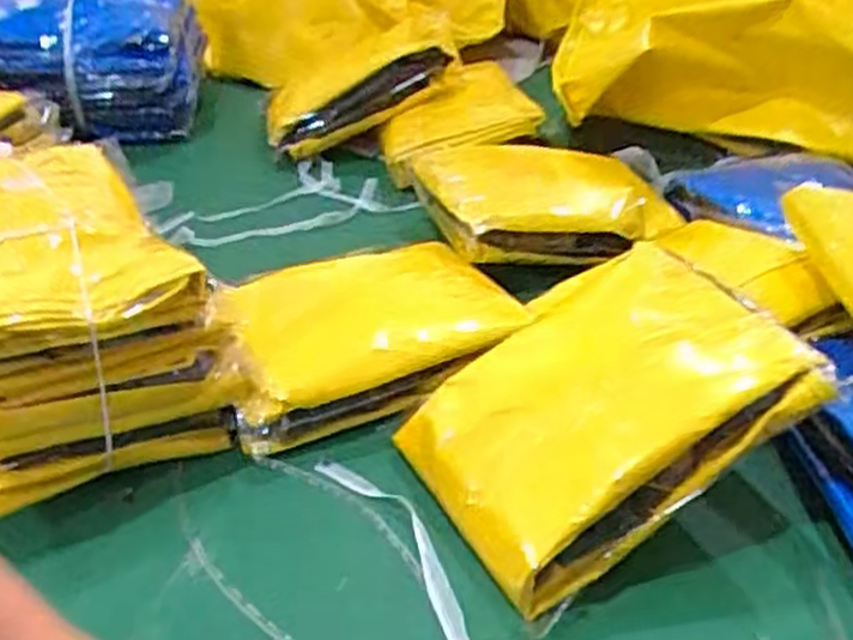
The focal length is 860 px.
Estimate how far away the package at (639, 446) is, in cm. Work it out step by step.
Opposite edges: (472, 552), (776, 317)
True size ≈ 34.2 cm
Size in pixels = √((776 − 472)² + (552 − 317)²) = 384 px
Distance from the camera = focal length × true size ÷ size in pixels = 860 × 34.2 ÷ 384 = 76.6 cm
